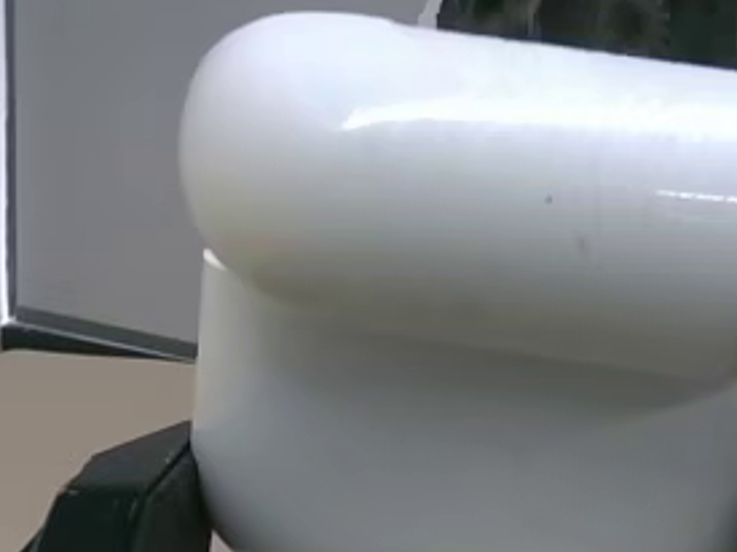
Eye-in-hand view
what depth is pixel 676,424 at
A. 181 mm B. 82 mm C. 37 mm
B. 82 mm
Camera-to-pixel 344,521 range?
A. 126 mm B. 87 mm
B. 87 mm
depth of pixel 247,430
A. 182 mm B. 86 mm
B. 86 mm
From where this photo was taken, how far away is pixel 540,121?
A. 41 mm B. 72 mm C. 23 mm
B. 72 mm
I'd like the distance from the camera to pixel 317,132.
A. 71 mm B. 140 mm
A. 71 mm
